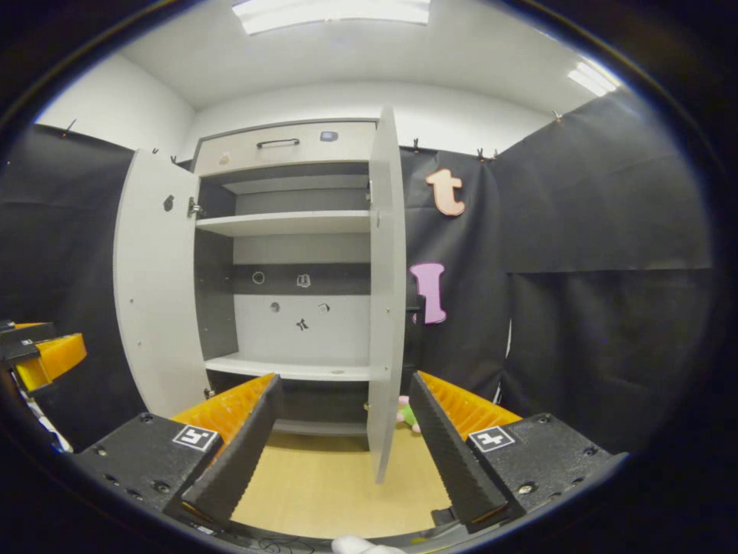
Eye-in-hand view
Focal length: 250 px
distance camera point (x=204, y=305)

about 60.3 centimeters

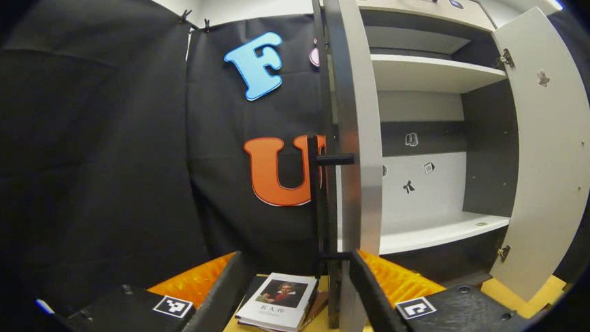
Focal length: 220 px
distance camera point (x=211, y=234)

about 82.4 centimeters

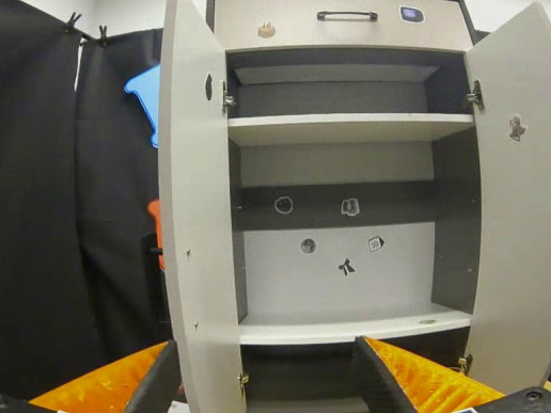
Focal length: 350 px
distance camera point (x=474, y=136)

about 48.7 centimeters

